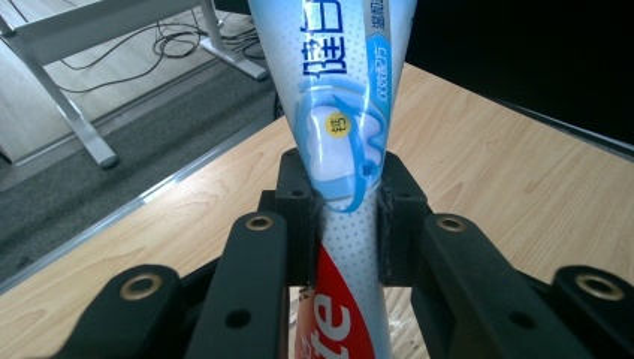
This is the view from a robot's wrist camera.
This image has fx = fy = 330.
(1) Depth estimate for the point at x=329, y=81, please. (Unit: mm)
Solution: I'd estimate 84 mm.
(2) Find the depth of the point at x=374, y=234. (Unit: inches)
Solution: Looks like 3.4 in.
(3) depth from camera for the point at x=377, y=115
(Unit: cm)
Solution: 8.5 cm, roughly.
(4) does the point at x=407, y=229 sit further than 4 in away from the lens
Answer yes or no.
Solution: No
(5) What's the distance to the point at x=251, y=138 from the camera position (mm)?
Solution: 388 mm from the camera.
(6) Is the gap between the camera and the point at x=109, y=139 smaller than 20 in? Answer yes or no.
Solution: No
